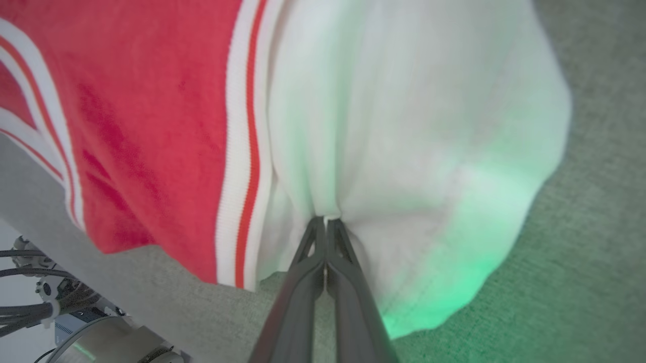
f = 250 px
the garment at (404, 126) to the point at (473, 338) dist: 0.072 m
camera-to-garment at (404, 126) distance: 0.068 m
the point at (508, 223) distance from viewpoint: 0.063 m
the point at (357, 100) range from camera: 0.072 m
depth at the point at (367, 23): 0.063 m
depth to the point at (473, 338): 0.079 m
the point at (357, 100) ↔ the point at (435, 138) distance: 0.024 m
